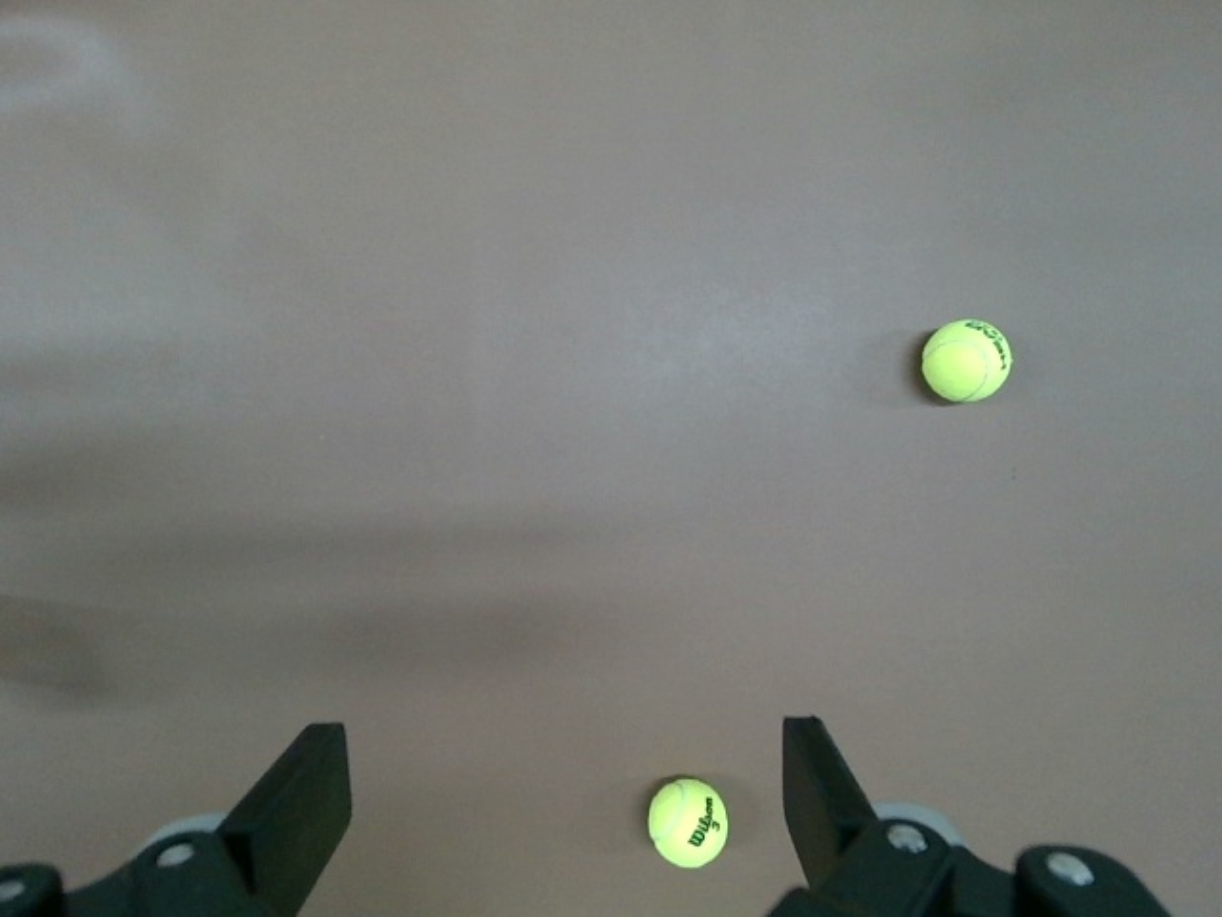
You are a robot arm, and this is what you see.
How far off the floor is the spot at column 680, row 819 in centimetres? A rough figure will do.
5
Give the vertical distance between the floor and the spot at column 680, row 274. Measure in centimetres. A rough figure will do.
0
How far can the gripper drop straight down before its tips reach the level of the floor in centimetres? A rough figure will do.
48
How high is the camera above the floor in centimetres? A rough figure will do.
64
